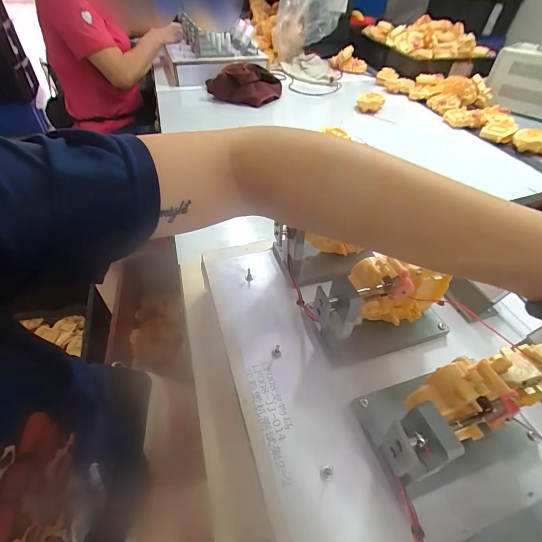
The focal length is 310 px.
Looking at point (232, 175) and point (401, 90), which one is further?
point (401, 90)

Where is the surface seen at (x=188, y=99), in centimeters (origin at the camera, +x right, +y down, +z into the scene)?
(-26.5, -55.2, 99.4)

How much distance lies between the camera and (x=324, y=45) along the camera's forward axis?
1.12 metres

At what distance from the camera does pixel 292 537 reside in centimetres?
19.1

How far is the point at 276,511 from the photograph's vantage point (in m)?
0.20

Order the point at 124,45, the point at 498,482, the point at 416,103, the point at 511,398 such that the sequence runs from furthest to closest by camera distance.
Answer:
1. the point at 124,45
2. the point at 416,103
3. the point at 498,482
4. the point at 511,398

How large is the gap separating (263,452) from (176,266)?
311 mm

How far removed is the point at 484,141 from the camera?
2.635 ft

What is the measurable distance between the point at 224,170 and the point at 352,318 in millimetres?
151

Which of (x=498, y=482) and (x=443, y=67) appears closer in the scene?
(x=498, y=482)

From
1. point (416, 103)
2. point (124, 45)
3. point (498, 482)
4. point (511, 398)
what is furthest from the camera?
point (124, 45)

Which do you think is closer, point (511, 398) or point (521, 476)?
point (511, 398)

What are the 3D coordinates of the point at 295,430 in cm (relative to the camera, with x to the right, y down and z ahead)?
(1.9, 12.1, 23.4)

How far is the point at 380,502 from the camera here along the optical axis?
0.668 feet

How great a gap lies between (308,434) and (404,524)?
7.7 centimetres

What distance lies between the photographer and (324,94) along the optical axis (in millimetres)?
1020

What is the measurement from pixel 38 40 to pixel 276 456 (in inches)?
114.57

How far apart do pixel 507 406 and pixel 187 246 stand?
389mm

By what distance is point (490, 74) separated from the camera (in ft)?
2.91

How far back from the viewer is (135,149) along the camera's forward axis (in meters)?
0.20

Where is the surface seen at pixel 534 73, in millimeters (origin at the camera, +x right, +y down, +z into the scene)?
(712, -533, 835)

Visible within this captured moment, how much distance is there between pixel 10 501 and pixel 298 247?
0.28 meters

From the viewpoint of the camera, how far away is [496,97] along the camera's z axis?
90.7 centimetres
